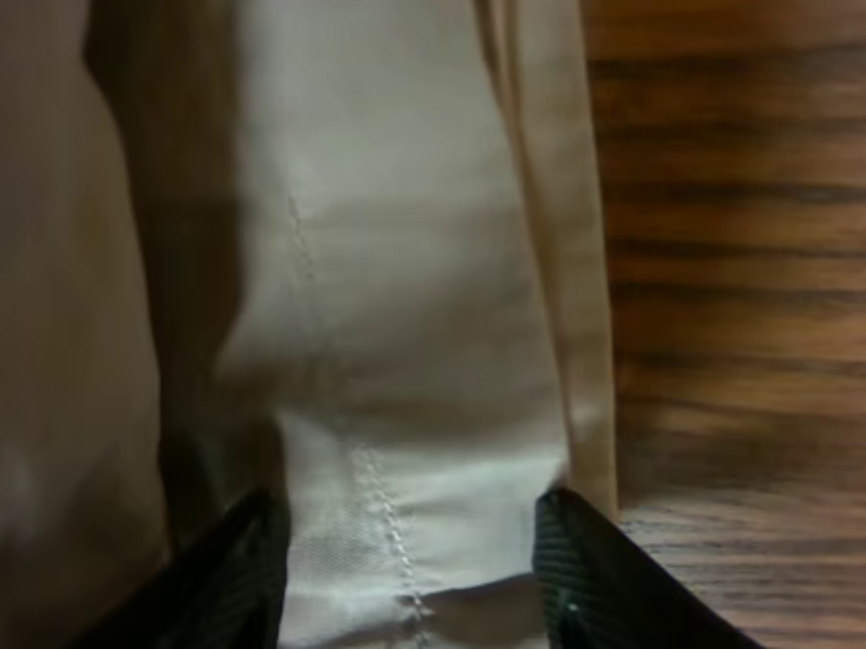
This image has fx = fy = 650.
### whats the distance gripper tips -> the cloth near (339, 70)
1) 6.4 centimeters
2) 3.7 centimeters
1

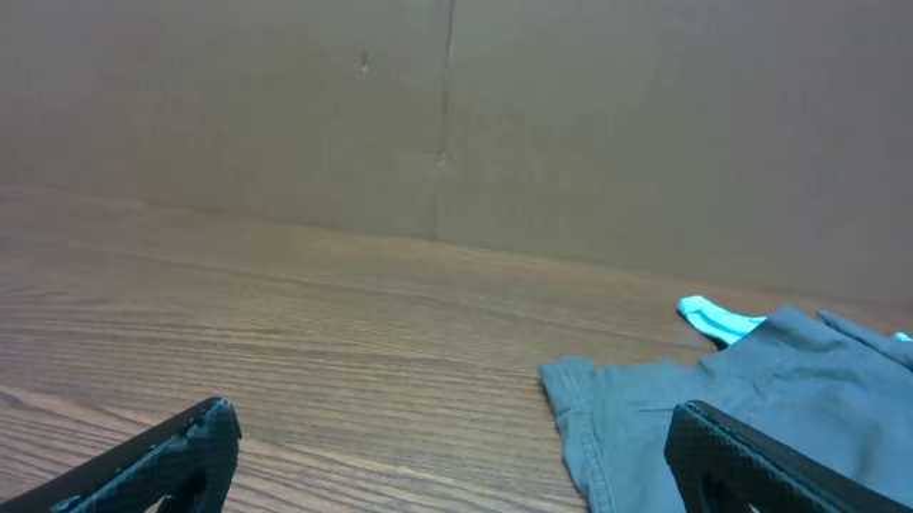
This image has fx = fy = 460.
### whats the distance gripper tips -> the cloth near (813, 379)
1) 14.3 centimeters
2) 66.8 centimeters
3) 40.0 centimeters
4) 23.9 centimeters
3

